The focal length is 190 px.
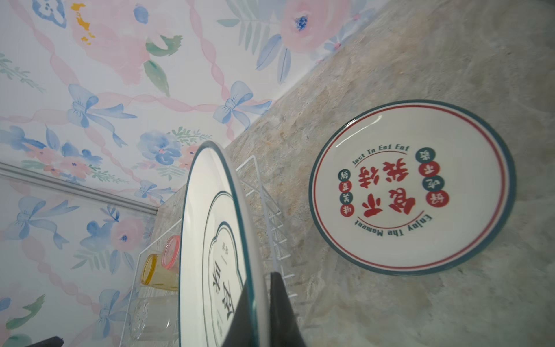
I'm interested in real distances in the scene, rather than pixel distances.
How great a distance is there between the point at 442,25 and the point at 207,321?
0.472 metres

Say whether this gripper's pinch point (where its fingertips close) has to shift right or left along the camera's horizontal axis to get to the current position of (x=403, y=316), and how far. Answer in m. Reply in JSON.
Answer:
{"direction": "right", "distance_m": 0.153}

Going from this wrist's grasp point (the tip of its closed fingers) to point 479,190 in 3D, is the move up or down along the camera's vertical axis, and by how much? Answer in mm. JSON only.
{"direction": "up", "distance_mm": 35}

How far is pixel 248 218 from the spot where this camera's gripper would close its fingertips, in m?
0.037

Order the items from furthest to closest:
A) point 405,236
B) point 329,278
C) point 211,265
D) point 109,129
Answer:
1. point 109,129
2. point 329,278
3. point 405,236
4. point 211,265

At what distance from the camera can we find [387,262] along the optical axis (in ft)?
0.687

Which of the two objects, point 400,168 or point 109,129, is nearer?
point 400,168

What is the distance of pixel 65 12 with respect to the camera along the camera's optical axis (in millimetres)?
381

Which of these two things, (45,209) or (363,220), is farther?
(45,209)

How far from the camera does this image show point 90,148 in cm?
64.4

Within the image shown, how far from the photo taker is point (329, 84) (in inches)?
16.23

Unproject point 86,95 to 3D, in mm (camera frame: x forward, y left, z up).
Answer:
(509, 461, 192)

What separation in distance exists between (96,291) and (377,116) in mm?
993

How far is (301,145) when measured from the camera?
1.338 feet

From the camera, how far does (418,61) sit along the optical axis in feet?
0.969

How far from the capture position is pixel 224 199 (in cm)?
14.8

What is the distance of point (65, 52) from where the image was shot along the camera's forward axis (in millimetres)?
432

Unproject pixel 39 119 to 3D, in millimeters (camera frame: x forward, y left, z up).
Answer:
(550, 634, 143)

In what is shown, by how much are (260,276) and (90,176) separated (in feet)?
3.110

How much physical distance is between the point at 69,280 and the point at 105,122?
0.533 meters

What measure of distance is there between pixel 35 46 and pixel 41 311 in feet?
2.313

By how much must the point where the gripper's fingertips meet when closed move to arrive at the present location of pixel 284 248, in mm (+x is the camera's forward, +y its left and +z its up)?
(247, -38, -73)

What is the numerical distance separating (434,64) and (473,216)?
21.3 centimetres

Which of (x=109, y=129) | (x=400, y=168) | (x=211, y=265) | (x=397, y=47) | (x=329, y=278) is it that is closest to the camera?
(x=211, y=265)

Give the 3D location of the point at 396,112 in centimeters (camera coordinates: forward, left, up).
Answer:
(25.7, -17.8, 7.6)

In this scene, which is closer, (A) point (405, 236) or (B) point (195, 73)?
(A) point (405, 236)

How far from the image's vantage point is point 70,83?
0.483m
